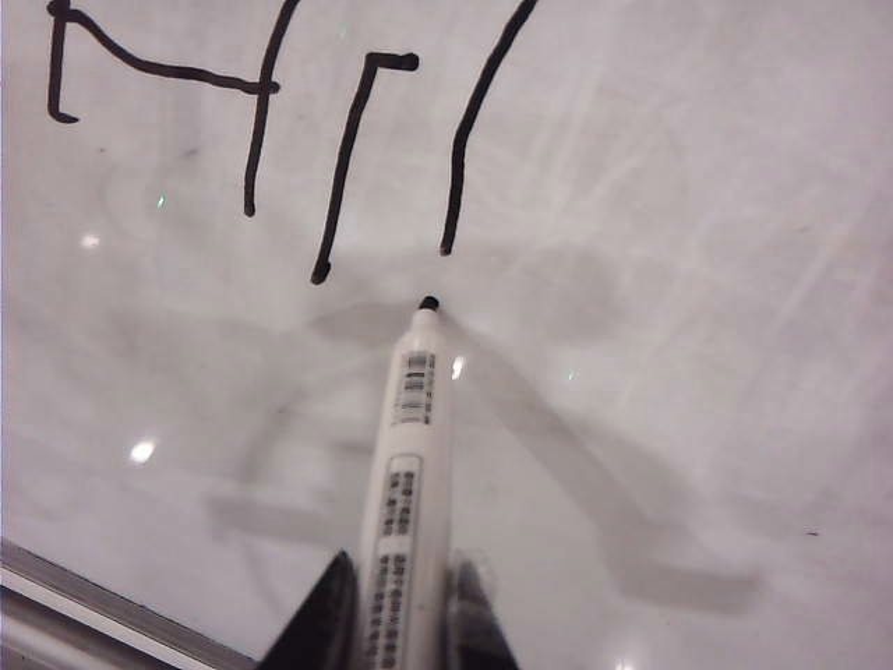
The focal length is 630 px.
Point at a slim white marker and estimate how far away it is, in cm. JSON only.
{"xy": [405, 540], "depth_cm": 9.8}
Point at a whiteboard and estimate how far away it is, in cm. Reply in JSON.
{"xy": [662, 285], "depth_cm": 15.5}
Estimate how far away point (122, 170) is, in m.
0.17
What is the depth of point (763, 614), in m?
0.20
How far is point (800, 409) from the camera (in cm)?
16.3
